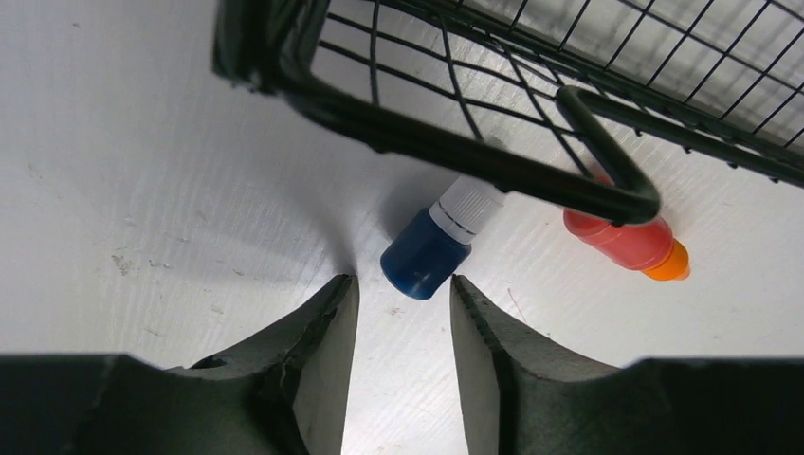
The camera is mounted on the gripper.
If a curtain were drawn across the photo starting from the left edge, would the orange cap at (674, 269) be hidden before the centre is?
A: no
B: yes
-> A
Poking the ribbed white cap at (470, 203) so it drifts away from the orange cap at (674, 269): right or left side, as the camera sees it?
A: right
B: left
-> A
